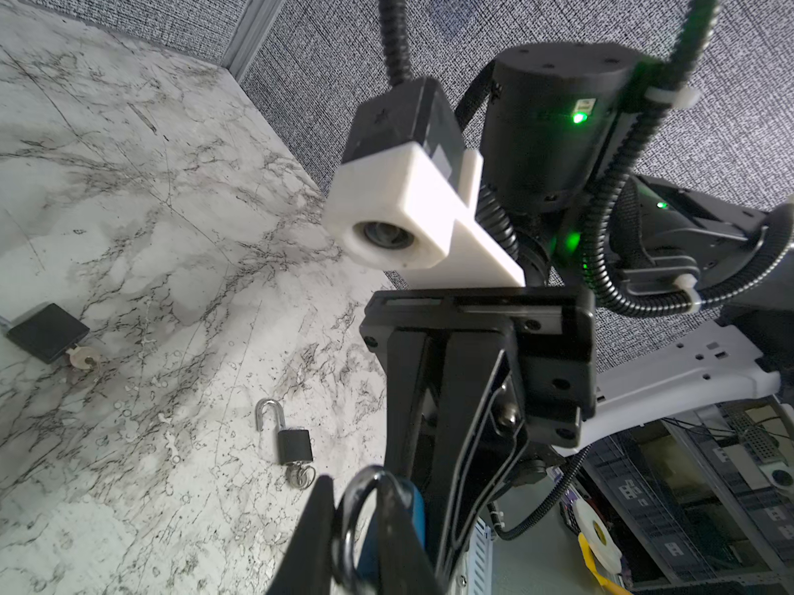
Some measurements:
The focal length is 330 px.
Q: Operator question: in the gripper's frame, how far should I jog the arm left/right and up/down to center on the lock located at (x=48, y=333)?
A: Left: 20.2 cm / down: 2.8 cm
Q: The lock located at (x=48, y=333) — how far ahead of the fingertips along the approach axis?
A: 13.3 cm
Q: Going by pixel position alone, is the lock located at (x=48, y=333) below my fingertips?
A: No
